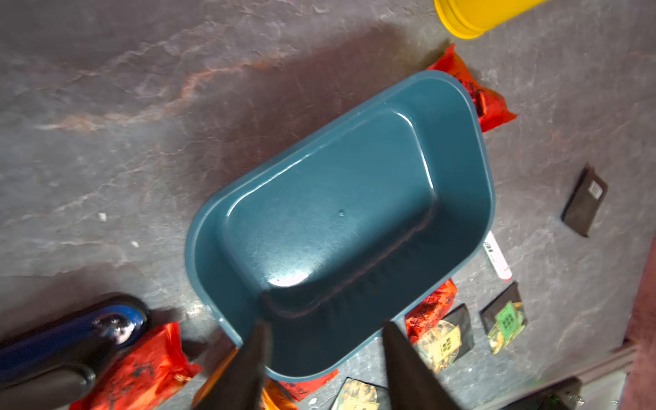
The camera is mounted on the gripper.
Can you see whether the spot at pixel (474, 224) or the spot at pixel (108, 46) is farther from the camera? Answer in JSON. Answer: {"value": "spot at pixel (474, 224)"}
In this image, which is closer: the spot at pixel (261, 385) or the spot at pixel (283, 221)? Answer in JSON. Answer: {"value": "spot at pixel (261, 385)"}
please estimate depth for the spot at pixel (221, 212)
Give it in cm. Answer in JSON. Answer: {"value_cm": 19.6}
